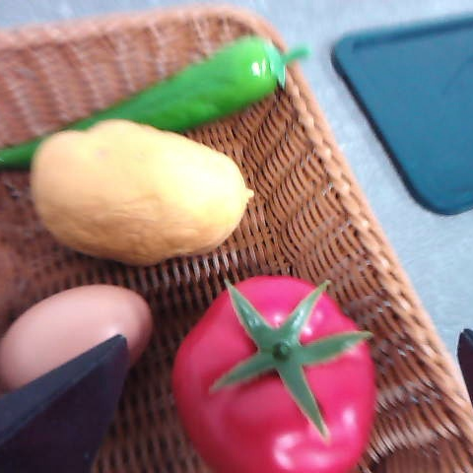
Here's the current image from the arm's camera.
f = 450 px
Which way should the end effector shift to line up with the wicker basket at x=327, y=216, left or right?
right
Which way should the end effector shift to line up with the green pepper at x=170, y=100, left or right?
left
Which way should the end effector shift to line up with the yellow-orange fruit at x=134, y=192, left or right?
left
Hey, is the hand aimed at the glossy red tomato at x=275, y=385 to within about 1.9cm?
nope
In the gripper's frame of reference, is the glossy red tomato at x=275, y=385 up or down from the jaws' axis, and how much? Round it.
down 3cm
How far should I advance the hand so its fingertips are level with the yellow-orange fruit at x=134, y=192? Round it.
8cm
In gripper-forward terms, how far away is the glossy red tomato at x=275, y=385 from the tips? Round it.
2cm
